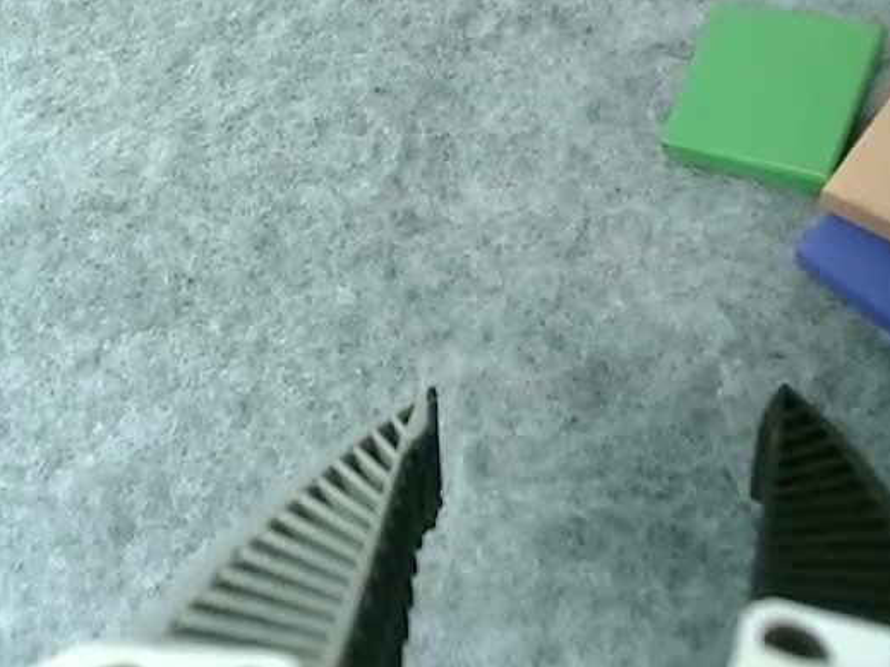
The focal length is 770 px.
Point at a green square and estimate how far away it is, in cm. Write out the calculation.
Location: (767, 103)
Opposite edges: (688, 72), (856, 112)
Size in pixels = √((856 - 688)² + (112 - 72)²) = 173 px
True size ≈ 3.5 cm
Depth = focal length · true size / size in pixels = 770 · 3.5 / 173 = 15.6 cm
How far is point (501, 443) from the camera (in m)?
0.16
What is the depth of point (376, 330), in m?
0.18
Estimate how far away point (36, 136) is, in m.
0.24
